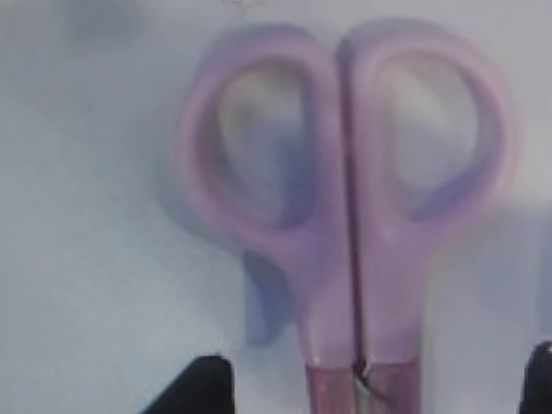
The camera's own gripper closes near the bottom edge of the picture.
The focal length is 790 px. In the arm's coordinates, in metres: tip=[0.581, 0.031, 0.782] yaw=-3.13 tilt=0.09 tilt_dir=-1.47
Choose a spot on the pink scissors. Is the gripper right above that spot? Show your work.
Pink scissors: pixel (348, 212)
Where the gripper would land: (377, 369)
Offset right in the image ≈ -0.005 m
Offset up in the image ≈ 0.026 m
Image right, in the arm's axes = (cos(yaw), sin(yaw)) = (cos(-3.13), sin(-3.13)) = (-1.000, -0.012)
Image up, in the arm's axes = (-sin(yaw), cos(yaw)) = (0.012, -1.000)
Move = offset right × image right + offset up × image up = -0.005 × (-1.000, -0.012) + 0.026 × (0.012, -1.000) = (0.005, -0.026) m
Goal = tip + move = (0.581, 0.031) + (0.005, -0.026) = (0.586, 0.005) m
Distance to move = √(0.005² + (-0.026)²) = 0.026 m
Lined up (within 0.02 m)? 0.026 ≥ 0.02, so no
